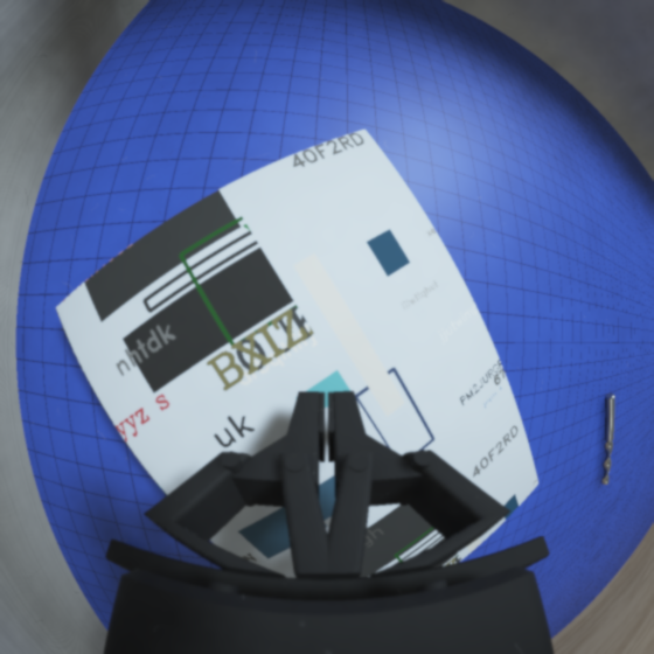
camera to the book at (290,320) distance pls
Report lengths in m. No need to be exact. Approx. 0.10m
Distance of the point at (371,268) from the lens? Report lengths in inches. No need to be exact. Approx. 4in
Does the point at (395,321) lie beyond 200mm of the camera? No
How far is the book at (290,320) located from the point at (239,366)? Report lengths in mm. Approx. 23mm
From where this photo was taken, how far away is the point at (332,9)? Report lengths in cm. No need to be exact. Approx. 12cm
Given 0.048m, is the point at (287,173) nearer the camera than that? No
